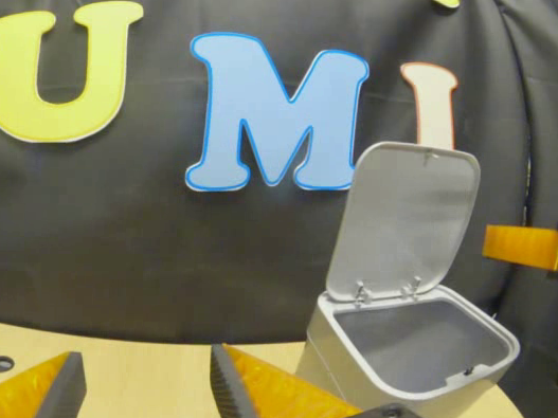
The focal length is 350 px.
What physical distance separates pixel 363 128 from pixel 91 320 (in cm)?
70.8

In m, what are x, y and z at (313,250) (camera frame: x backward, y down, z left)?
(-0.674, 0.091, -0.073)

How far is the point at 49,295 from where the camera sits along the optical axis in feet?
1.77

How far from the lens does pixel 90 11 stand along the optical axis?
1.567 ft

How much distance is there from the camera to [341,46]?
636mm

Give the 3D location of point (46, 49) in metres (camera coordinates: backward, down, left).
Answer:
(-0.459, -0.355, 0.403)

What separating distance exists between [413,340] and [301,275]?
11.73 inches

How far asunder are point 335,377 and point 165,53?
615mm

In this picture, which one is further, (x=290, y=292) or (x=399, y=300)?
(x=290, y=292)

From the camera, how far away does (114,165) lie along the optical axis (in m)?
0.53

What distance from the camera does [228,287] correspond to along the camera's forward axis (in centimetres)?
64.1

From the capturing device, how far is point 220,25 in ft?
1.83

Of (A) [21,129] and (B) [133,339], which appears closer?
(A) [21,129]

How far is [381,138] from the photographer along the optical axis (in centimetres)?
68.0

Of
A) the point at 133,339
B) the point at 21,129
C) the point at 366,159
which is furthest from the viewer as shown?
the point at 133,339

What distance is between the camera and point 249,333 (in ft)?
2.22

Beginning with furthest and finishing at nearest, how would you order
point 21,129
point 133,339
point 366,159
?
1. point 133,339
2. point 21,129
3. point 366,159

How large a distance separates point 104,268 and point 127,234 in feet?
0.30

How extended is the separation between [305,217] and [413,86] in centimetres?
42.9

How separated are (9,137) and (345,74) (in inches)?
26.41

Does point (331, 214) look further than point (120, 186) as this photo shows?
Yes

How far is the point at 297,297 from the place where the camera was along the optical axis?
689 millimetres

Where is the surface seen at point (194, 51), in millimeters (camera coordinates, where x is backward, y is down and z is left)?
(-548, -328, 131)
